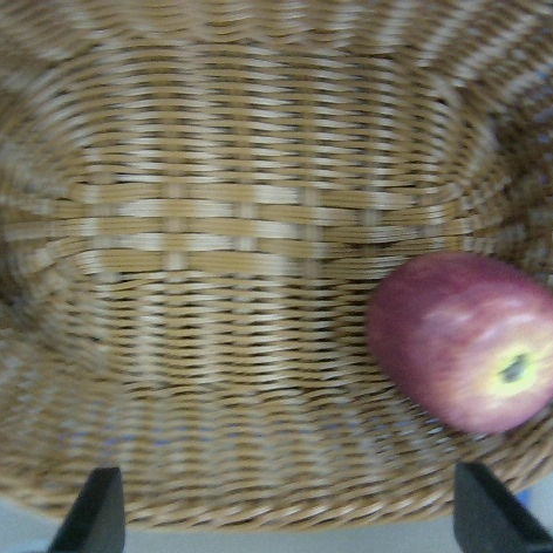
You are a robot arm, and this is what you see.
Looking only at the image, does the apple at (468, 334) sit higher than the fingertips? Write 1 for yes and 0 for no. 1
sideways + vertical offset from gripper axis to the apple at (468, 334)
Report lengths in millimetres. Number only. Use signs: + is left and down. (-78, -29)
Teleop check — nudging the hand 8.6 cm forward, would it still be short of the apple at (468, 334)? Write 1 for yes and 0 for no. 0
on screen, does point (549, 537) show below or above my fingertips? below
